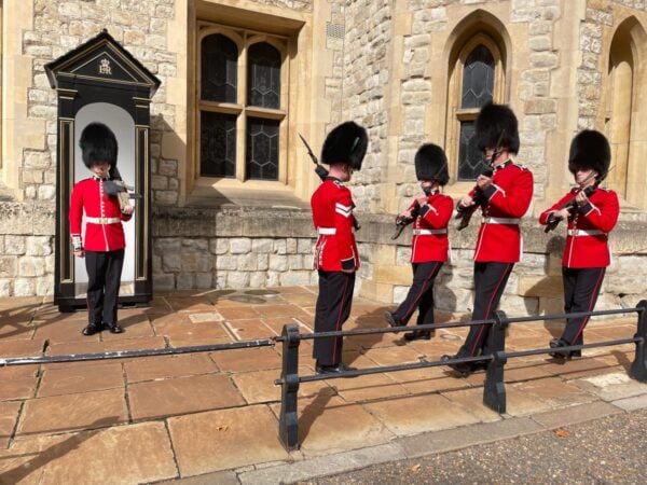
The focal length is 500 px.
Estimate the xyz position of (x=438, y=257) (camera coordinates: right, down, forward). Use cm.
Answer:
(102, 13, 438)

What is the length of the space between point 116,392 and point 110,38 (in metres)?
3.67

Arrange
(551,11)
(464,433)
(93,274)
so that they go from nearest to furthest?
(464,433)
(93,274)
(551,11)

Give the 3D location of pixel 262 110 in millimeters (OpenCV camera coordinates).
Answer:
(-894, -1939, 7277)

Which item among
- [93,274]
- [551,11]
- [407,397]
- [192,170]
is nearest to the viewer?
[407,397]

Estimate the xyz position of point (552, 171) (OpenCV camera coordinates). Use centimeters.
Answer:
(249, -77, 539)

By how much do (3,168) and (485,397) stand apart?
5825 millimetres

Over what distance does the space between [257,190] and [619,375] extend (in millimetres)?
5087

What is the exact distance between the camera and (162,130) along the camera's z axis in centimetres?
632

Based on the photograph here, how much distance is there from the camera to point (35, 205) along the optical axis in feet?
18.8

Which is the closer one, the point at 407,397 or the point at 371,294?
the point at 407,397

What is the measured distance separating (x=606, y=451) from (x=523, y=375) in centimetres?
107

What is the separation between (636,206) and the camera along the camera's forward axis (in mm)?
6012

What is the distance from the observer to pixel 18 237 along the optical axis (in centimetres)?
569

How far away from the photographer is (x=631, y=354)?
4145 millimetres

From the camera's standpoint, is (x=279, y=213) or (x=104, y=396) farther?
(x=279, y=213)

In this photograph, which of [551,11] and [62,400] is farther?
[551,11]

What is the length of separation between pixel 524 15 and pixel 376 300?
143 inches

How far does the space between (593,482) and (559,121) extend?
13.6 feet

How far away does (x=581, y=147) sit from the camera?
412cm

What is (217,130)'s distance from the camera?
712 centimetres

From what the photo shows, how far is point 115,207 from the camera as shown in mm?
4457

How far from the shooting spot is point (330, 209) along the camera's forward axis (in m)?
3.27
